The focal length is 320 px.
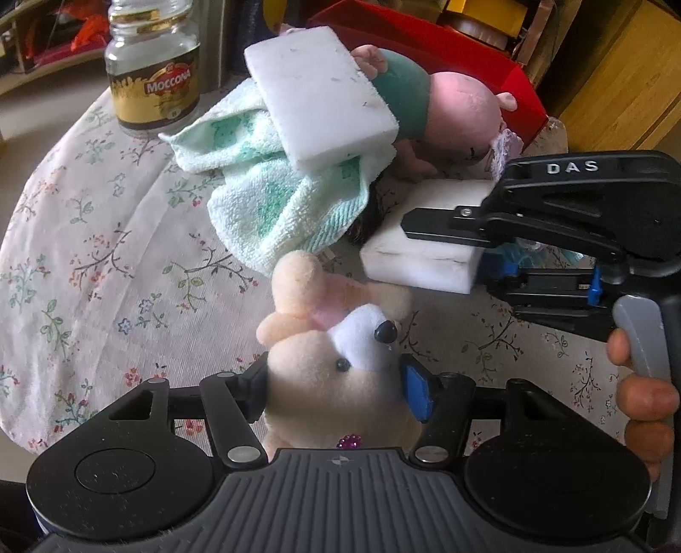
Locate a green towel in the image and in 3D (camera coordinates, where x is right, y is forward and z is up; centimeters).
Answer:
(273, 200), at (-3.8, 17.3, 4.9)

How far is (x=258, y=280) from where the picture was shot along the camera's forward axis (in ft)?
0.60

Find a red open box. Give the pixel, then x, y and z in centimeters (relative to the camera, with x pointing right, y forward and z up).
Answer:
(426, 47), at (13.0, 36.4, 36.0)

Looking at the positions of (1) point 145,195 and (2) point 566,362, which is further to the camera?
(2) point 566,362

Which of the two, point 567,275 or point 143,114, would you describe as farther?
point 143,114

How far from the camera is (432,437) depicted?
66 millimetres

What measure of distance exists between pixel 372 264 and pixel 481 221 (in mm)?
65

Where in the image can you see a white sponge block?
[417,260]

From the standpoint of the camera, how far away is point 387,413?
4.60 inches

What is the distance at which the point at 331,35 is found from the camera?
0.498 ft

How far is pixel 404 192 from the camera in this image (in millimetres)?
237

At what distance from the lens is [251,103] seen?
0.16m

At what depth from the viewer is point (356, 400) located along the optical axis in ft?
0.37

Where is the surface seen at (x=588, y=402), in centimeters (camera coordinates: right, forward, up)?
(22.1, 20.5, -10.2)

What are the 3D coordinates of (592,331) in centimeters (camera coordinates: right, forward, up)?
(13.4, 12.8, -2.3)

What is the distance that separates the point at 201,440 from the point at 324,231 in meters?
0.13

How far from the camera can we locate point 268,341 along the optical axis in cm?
12.8

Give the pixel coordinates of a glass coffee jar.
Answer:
(153, 81)

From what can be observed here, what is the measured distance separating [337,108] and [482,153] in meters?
0.13

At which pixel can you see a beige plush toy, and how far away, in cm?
[336,366], 11.7 cm

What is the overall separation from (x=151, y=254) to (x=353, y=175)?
0.13 meters

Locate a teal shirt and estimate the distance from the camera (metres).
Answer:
[404, 93], 0.184 metres

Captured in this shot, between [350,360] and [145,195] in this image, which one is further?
[145,195]
